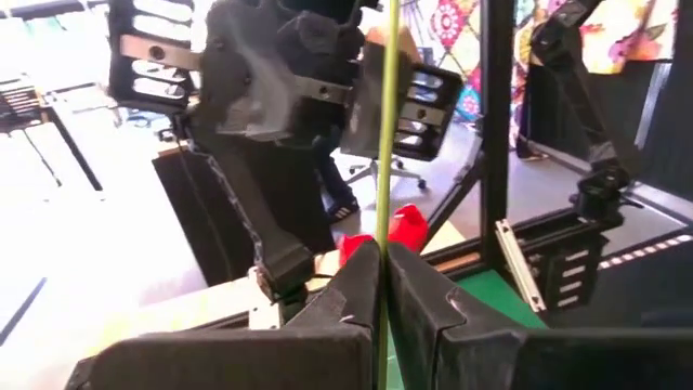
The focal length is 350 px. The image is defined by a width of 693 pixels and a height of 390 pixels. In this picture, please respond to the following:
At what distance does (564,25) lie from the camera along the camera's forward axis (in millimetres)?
571

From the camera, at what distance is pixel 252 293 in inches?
26.09

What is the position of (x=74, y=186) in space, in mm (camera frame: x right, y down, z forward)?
(-2928, -123, 3685)

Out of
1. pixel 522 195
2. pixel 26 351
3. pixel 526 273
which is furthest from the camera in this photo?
pixel 522 195

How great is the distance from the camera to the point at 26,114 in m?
3.088

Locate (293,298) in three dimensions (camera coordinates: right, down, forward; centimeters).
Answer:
(-9.1, 16.2, 57.0)

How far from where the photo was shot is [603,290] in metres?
1.505

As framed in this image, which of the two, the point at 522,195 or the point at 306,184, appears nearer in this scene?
the point at 306,184

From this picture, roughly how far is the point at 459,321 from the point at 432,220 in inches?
19.88

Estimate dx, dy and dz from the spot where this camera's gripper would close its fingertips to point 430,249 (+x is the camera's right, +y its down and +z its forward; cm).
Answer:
(14.7, 8.1, 57.4)

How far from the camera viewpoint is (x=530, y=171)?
2.569 metres

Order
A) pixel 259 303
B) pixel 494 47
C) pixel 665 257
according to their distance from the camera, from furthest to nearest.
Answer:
1. pixel 665 257
2. pixel 259 303
3. pixel 494 47

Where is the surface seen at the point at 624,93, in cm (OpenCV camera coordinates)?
(156.9, -59.9, 198.5)

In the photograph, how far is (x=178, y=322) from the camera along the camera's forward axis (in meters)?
0.646

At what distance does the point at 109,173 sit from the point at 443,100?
416.3cm

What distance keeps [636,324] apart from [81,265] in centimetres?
313.4

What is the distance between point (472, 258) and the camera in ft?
2.128

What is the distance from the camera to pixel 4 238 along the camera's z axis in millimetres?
2898

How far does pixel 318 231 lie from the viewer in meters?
1.970

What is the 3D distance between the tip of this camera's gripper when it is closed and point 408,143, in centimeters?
10.7

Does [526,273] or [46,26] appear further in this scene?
[46,26]

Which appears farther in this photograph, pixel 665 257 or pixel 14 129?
pixel 14 129

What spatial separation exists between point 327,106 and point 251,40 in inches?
1.95

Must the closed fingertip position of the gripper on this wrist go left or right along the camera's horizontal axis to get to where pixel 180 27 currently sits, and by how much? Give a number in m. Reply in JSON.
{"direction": "left", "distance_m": 0.089}

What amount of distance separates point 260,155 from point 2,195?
3.525m

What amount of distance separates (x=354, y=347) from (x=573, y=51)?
0.706 metres

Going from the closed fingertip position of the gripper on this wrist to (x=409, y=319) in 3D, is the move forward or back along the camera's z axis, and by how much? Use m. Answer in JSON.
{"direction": "back", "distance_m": 0.034}
